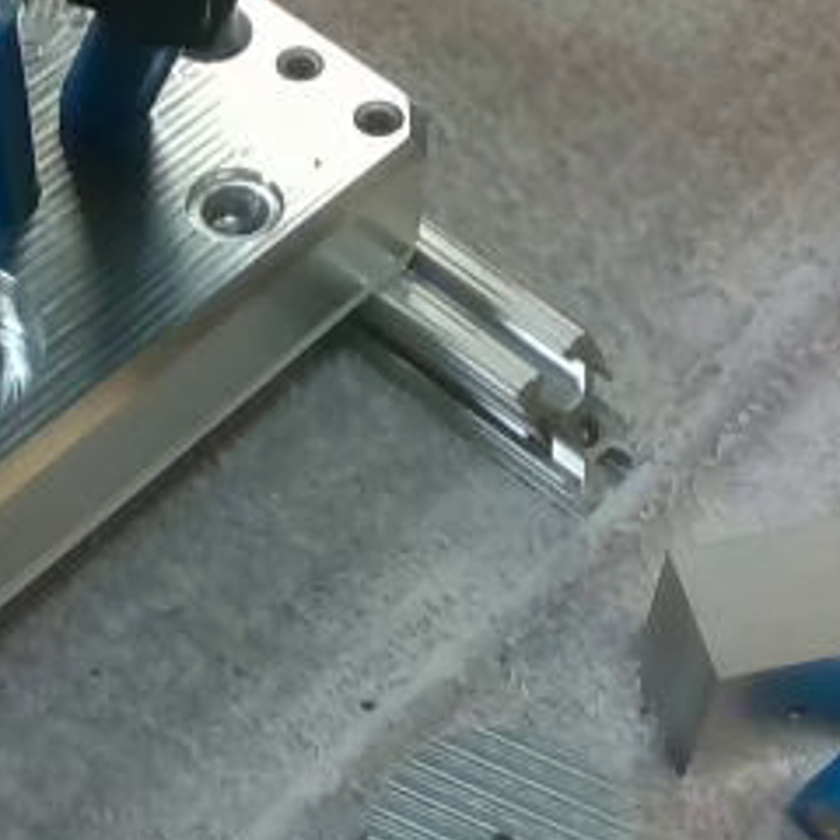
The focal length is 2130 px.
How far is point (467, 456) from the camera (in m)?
0.46
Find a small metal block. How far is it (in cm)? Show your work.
Location: (775, 624)
Opposite edges: (744, 539), (791, 715)
Apparent size = √((791 - 744)² + (715 - 539)²) = 182 px
Real size ≈ 3.5 cm
Depth = focal length · real size / apparent size = 2130 · 3.5 / 182 = 41.0 cm
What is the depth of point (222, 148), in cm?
43.0
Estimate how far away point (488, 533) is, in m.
0.45
